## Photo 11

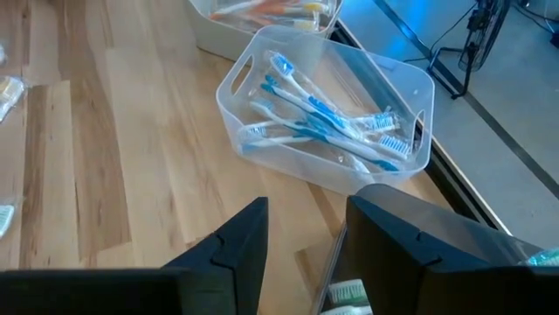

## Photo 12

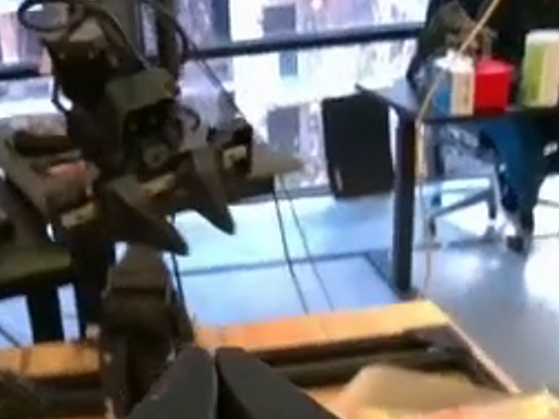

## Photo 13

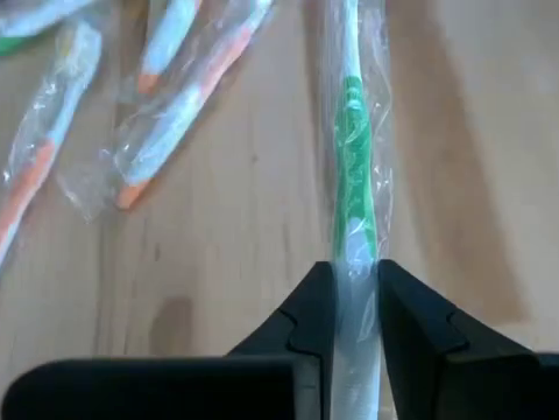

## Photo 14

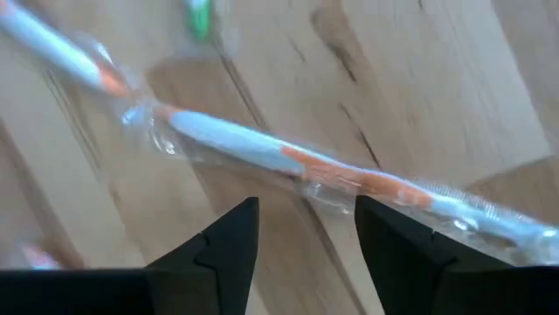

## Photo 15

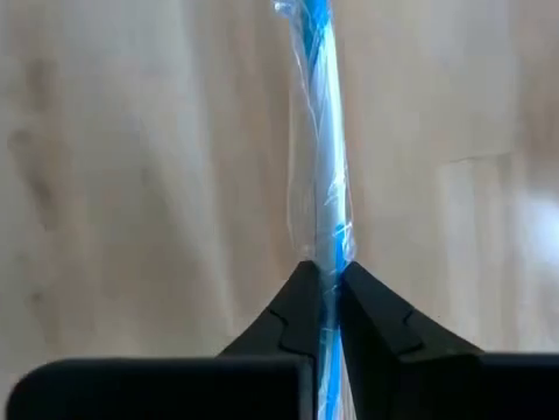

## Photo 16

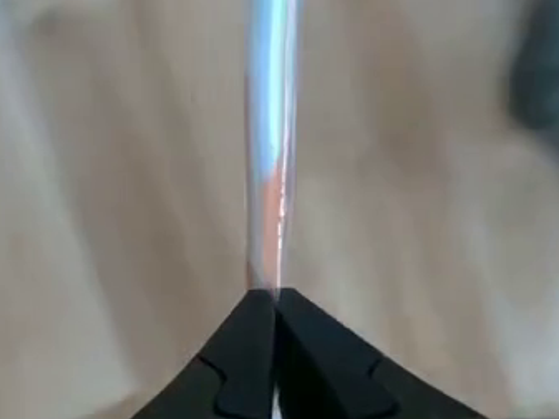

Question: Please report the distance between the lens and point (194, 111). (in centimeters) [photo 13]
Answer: 19.9 cm

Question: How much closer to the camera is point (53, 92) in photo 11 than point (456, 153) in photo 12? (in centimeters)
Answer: 348.0 cm

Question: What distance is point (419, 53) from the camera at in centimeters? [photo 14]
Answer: 10.3 cm

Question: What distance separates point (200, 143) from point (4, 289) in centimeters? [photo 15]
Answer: 7.4 cm

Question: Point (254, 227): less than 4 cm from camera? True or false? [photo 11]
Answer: False

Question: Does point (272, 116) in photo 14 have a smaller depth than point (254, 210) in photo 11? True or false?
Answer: False

